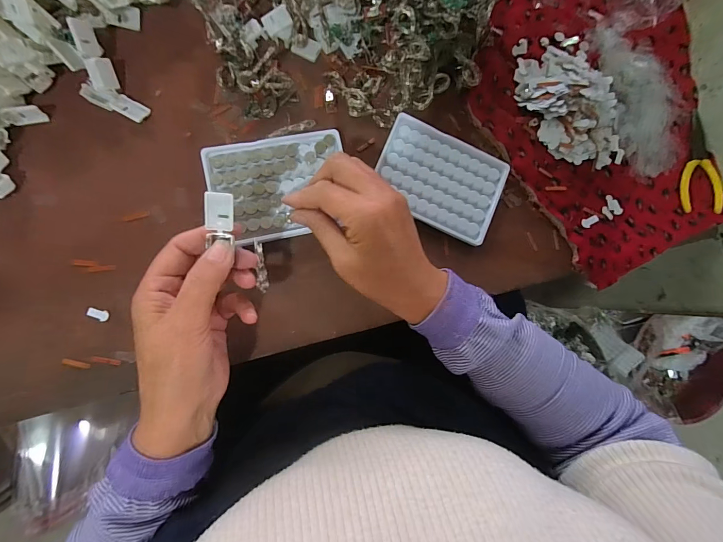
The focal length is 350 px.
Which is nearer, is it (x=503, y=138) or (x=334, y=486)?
(x=334, y=486)

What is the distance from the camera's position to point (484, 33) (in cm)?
35.8

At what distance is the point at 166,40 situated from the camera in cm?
34.4

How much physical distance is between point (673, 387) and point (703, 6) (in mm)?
1327

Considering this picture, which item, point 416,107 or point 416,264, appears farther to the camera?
point 416,107

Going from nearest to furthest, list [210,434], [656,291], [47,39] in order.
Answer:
[210,434] < [47,39] < [656,291]

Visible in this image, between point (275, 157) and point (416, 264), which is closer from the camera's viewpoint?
point (416, 264)

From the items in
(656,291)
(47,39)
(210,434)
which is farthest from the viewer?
(656,291)

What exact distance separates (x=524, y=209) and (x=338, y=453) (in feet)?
1.00

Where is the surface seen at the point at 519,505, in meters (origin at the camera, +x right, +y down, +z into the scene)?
(0.097, 0.143, 0.212)

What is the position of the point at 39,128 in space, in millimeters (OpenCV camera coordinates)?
(-296, -131, 319)

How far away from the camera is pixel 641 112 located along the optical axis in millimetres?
389

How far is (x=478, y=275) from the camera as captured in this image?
14.23 inches

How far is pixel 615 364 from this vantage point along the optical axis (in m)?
1.07

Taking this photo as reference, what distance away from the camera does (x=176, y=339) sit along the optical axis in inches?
8.98

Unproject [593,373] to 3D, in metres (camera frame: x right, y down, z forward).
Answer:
(0.203, 0.090, 0.303)

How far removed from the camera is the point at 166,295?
0.818 feet

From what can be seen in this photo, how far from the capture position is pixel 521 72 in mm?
376

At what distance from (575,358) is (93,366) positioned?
43.2cm

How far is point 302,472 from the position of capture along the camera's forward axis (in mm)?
246

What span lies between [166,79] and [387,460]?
1.300 ft

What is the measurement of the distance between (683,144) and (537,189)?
199 millimetres

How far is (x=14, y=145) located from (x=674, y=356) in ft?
5.63
